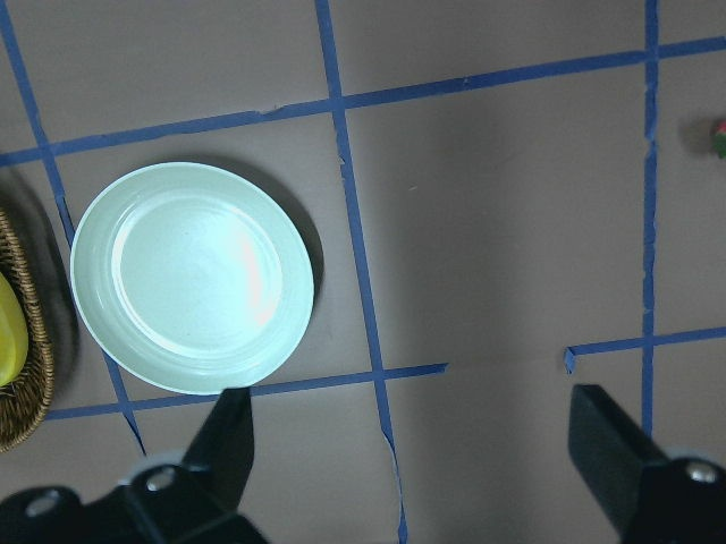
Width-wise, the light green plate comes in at 19.6 centimetres.
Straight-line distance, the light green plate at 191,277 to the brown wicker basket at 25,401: 19.4 centimetres.
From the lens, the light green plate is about 44.7 centimetres away.
